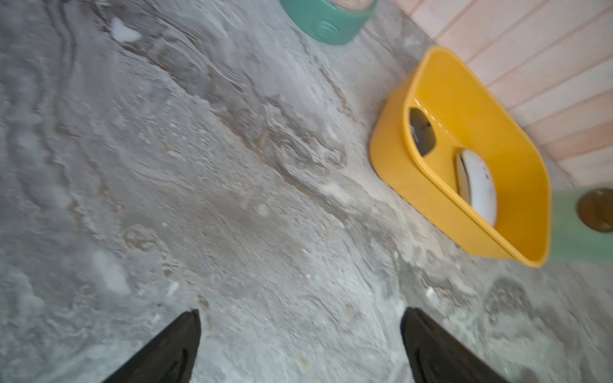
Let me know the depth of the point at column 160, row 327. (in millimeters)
148 millimeters.
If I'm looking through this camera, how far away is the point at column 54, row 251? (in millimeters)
135 millimeters.
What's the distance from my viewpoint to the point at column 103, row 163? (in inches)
6.0 inches.
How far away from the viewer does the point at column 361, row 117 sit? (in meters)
0.260 meters.
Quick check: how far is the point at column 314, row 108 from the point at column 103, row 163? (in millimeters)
188 millimeters.
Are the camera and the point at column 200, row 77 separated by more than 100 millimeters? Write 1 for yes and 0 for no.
1
